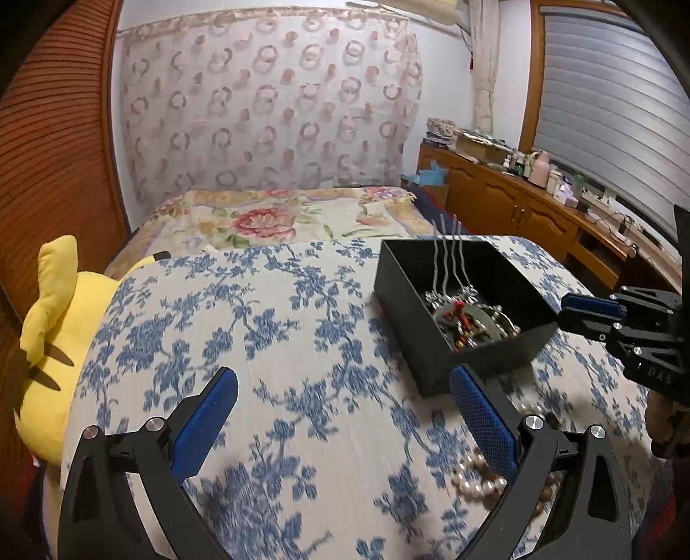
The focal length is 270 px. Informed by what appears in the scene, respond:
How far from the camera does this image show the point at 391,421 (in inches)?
6.36

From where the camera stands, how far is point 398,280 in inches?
8.04

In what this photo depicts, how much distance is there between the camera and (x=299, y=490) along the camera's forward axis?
4.76 inches

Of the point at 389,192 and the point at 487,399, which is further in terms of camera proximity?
the point at 389,192

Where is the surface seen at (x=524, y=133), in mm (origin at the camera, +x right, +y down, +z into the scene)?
(1330, -1188, 1360)

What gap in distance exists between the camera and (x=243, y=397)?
0.543 feet

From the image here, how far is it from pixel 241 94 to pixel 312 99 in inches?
20.43

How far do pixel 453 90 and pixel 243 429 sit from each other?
264.5 centimetres

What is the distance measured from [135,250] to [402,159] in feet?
6.720

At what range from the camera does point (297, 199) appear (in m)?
1.200

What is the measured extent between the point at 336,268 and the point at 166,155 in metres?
1.979

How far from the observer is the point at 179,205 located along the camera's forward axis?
3.253ft

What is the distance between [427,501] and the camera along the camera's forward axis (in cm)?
11.7

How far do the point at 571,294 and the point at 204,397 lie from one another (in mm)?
243

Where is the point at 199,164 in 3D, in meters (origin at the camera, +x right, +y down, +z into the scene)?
(-1.062, -0.944, 1.570)

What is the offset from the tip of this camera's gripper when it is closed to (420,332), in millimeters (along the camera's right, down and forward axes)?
(51, -8, 43)

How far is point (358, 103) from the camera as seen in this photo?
162.8cm

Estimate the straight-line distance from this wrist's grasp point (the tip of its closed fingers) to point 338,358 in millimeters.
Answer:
72

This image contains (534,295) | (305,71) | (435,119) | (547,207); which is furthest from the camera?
(435,119)

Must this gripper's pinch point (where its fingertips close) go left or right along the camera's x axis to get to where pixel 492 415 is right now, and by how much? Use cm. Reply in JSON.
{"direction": "right", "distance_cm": 5.0}

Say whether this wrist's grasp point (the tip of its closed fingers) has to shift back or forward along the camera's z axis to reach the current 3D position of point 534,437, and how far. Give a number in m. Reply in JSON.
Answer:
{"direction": "back", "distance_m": 0.076}

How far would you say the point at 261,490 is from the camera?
0.385ft

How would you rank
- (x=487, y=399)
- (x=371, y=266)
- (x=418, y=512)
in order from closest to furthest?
(x=487, y=399)
(x=418, y=512)
(x=371, y=266)

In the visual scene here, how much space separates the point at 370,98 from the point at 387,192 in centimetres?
97.5

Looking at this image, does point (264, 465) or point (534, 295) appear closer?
point (264, 465)

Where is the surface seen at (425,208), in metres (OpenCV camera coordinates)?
(0.404, -0.424, 1.240)

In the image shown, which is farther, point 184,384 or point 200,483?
point 184,384
